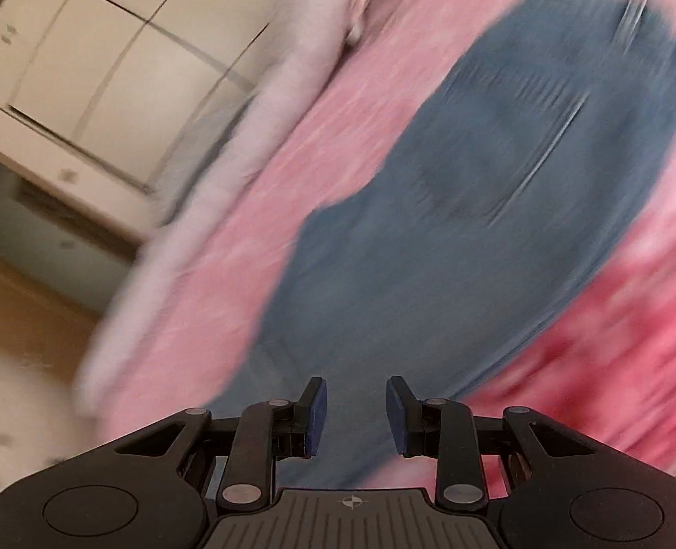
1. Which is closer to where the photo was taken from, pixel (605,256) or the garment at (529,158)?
Pixel (605,256) is in front.
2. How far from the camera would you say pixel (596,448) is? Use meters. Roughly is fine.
Its depth is about 0.06 m.
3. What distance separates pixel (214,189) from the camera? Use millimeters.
About 874 mm from the camera.
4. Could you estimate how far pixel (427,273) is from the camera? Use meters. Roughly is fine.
The depth is 0.26 m.
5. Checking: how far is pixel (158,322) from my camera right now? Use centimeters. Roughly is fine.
101 cm, roughly.
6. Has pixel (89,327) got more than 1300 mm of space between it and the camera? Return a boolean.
True
